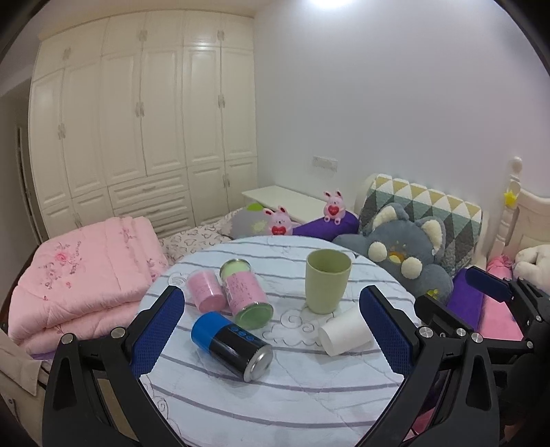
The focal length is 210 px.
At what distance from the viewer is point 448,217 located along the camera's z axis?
0.706m

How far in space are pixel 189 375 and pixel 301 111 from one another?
1781 mm

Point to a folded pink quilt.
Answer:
(83, 275)

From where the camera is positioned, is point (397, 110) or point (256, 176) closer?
point (397, 110)

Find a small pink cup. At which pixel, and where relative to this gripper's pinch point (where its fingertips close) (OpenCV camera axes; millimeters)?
[205,294], offset (-110, 81, 207)

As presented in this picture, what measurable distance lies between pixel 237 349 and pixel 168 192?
74.13 inches

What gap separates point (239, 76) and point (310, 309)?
2221mm

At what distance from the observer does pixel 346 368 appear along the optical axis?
242 millimetres

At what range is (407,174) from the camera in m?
1.008

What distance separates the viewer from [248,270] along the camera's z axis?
1.284 feet

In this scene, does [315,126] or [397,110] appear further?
[315,126]

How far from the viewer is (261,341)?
0.247 metres

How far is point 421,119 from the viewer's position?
0.830 metres

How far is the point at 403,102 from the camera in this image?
34.46 inches

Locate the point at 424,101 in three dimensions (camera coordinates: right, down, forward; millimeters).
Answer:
(837, -676, 768)

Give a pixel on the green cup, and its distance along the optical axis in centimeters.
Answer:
[327,280], 31.0 centimeters

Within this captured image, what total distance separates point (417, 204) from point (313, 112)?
1050 millimetres

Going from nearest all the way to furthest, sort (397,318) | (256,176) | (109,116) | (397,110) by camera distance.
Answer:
1. (397,318)
2. (397,110)
3. (109,116)
4. (256,176)

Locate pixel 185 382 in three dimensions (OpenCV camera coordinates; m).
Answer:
(-0.120, 0.221, 0.221)

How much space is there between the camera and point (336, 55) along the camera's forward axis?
108.4cm
